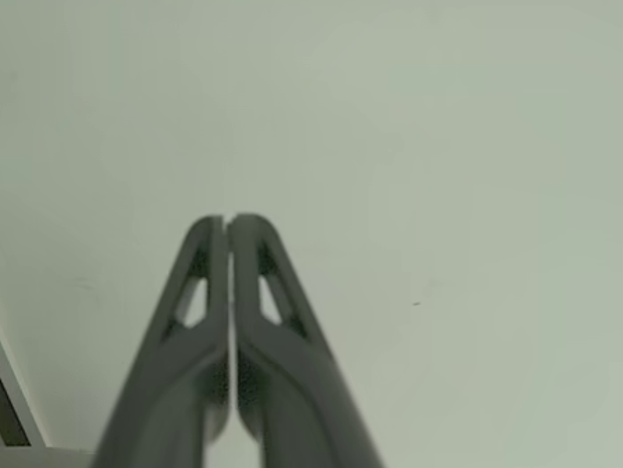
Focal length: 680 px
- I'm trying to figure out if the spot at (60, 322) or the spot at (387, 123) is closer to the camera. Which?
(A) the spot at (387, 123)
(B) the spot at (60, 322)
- A
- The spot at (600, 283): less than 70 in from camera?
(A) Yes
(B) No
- A
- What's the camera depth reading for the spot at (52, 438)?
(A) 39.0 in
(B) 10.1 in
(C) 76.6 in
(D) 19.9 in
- A
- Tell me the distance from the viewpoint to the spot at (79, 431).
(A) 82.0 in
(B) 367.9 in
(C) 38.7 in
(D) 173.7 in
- C
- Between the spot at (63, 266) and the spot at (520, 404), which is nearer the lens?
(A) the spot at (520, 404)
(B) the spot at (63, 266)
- B
